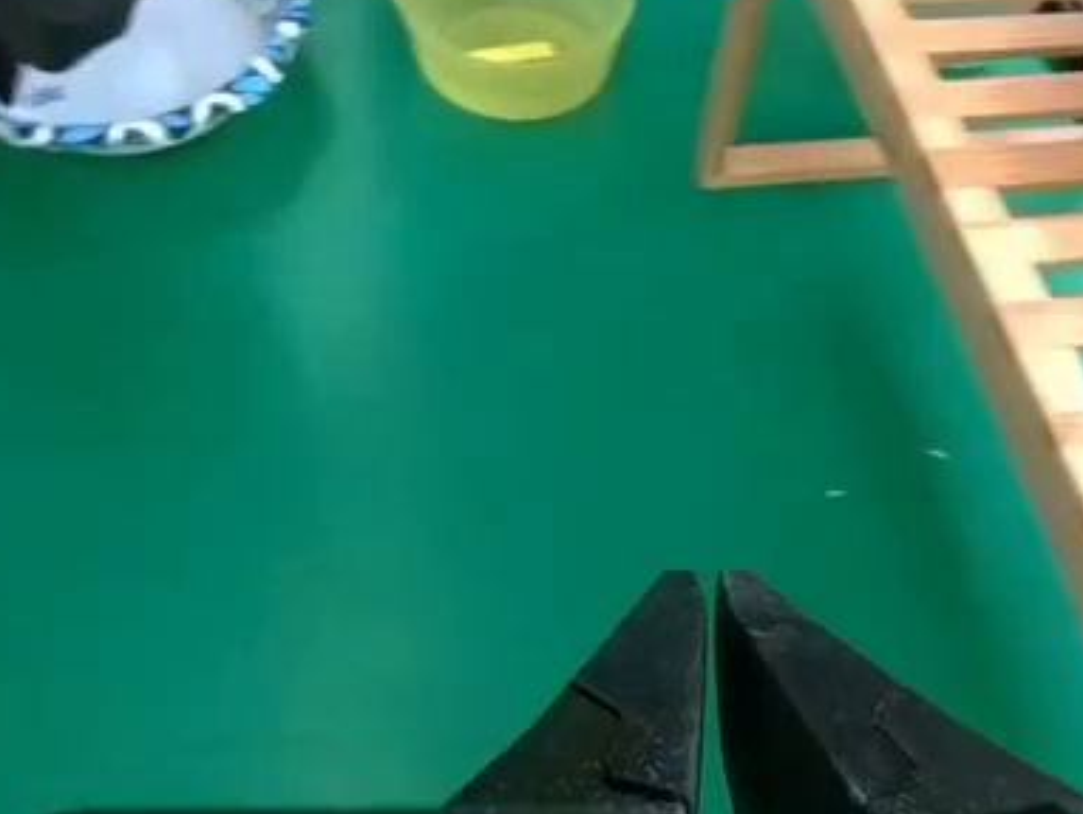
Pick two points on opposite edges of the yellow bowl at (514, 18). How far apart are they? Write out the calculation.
Actual size: about 10.5 cm
Edge pixels: (412, 39), (619, 39)
Size in pixels = 619 - 412 = 207 px
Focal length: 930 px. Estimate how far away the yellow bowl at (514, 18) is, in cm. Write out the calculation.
Depth = focal length * actual size / size in pixels = 930 * 10.5 / 207 = 47.2 cm
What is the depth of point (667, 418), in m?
0.409
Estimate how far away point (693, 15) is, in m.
0.545
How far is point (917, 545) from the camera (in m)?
0.392
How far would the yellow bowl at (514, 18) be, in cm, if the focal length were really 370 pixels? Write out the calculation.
Depth = focal length * actual size / size in pixels = 370 * 10.5 / 207 = 18.8 cm
